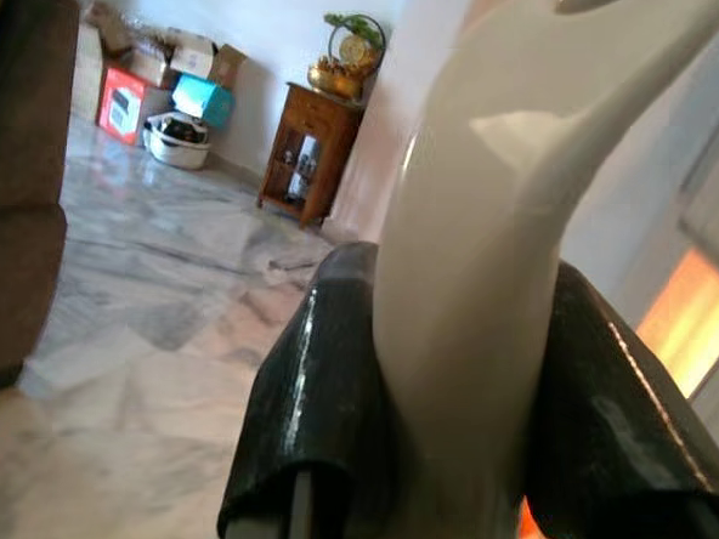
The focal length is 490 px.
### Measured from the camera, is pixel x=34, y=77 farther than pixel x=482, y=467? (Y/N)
Y

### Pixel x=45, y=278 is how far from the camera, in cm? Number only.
94.9

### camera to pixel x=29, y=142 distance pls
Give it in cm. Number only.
83.6

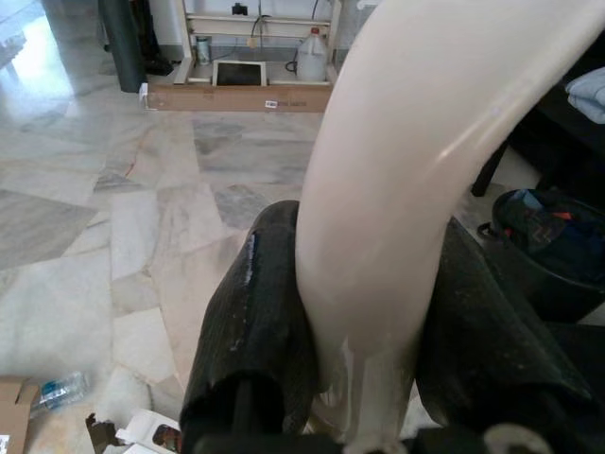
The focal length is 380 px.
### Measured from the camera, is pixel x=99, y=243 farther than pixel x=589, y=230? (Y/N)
Y

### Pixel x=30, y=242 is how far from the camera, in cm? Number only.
101.7

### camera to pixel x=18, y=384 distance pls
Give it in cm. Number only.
68.5

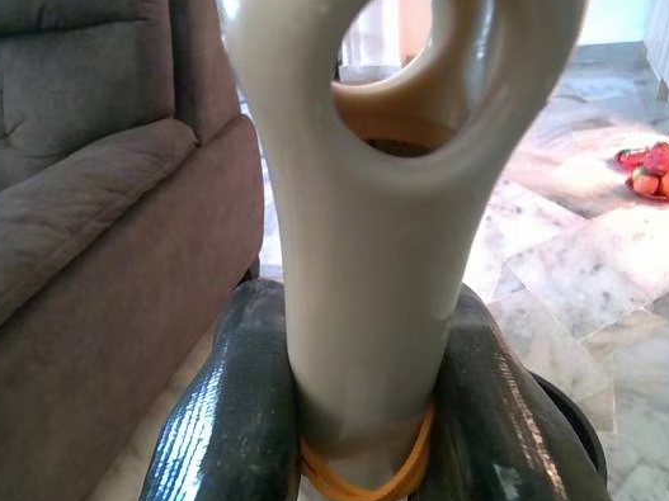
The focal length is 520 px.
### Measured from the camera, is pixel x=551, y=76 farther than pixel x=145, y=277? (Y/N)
N

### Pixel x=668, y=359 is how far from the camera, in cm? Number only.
103.7

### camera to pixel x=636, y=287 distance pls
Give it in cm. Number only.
122.1

